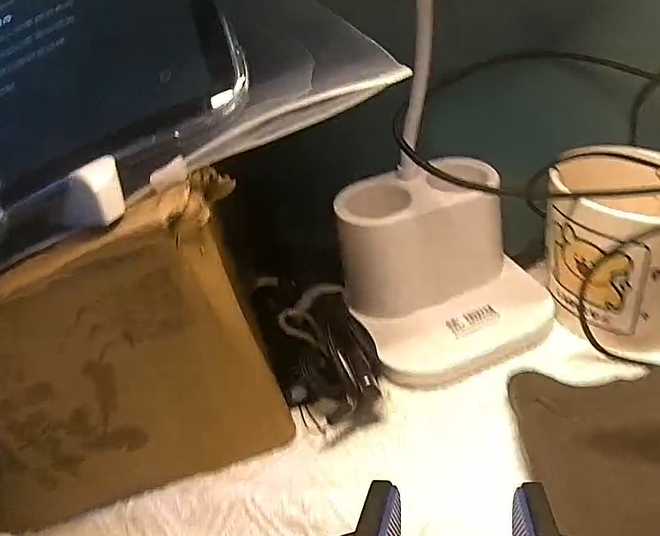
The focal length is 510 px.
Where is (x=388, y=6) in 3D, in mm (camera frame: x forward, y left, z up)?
(213, -19, 122)

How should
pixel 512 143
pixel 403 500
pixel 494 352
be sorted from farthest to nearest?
pixel 512 143 → pixel 494 352 → pixel 403 500

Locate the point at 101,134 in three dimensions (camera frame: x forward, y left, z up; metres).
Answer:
(0.160, 0.080, 0.048)

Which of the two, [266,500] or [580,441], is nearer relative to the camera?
[580,441]

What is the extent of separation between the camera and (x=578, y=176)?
23.4 cm

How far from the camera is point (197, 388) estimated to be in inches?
7.63

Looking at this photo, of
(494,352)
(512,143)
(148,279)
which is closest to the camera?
(148,279)

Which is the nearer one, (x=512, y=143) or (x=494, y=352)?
(x=494, y=352)

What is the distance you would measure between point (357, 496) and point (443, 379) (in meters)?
0.07

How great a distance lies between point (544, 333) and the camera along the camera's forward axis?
0.812 feet

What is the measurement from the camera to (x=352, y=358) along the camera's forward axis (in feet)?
0.75

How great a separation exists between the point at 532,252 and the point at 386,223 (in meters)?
0.11

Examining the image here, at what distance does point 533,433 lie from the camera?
0.19 m

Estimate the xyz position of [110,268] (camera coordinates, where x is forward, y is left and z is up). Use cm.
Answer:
(15.5, 7.2, 0.3)

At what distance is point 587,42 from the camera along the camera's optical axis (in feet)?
0.76

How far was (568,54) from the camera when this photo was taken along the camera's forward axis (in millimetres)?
240

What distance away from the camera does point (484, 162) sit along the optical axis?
28.0 centimetres

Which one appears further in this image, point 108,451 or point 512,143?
point 512,143

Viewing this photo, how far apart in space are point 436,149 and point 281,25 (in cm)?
12.8

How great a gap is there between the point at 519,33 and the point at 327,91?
0.14m

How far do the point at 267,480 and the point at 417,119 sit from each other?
187mm

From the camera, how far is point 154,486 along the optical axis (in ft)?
0.71

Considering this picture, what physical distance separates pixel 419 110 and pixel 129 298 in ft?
0.54
